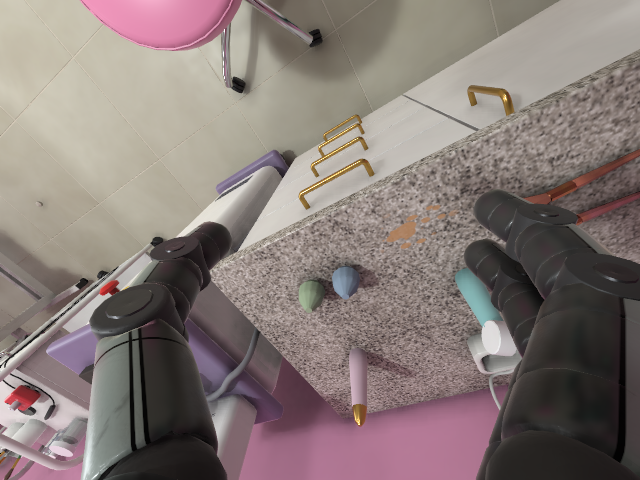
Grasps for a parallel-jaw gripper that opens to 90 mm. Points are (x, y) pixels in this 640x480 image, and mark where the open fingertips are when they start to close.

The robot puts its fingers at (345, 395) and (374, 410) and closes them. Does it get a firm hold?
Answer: Yes

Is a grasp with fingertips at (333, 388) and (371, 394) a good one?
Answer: No

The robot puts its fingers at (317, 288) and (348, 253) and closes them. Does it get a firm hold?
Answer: No

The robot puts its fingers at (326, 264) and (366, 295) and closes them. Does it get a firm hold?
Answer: Yes

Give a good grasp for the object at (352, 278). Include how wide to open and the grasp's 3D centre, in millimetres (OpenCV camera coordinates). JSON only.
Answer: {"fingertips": [[339, 297], [352, 259]], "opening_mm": 74, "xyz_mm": [38, 58, 408]}

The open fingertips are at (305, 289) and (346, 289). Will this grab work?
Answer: No

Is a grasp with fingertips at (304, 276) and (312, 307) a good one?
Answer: Yes

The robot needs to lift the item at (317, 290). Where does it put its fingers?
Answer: [[292, 291], [331, 293]]

